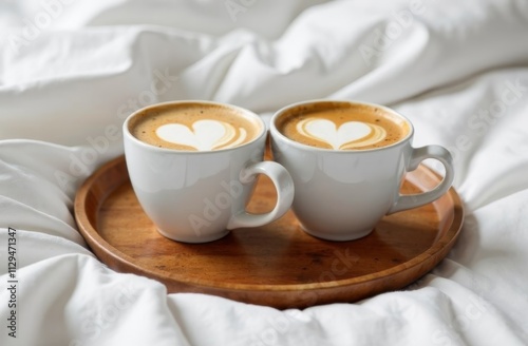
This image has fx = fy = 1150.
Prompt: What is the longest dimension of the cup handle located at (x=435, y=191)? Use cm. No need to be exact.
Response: The length of the cup handle located at (x=435, y=191) is about 6 centimeters.

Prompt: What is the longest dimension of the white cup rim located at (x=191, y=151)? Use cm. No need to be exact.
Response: The length of the white cup rim located at (x=191, y=151) is about 9 centimeters.

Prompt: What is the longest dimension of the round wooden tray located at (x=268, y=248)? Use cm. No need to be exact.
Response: The length of the round wooden tray located at (x=268, y=248) is about 23 centimeters.

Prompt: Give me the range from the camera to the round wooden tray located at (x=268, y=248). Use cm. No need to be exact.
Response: Seen from the camera, the round wooden tray located at (x=268, y=248) lies at a depth of 74 centimeters.

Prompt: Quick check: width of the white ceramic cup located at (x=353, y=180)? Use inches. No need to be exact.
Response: A grasp on the white ceramic cup located at (x=353, y=180) requires a jaw opening of about 3 inches.

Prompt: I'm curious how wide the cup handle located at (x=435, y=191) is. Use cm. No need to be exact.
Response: The cup handle located at (x=435, y=191) measures 3 centimeters across.

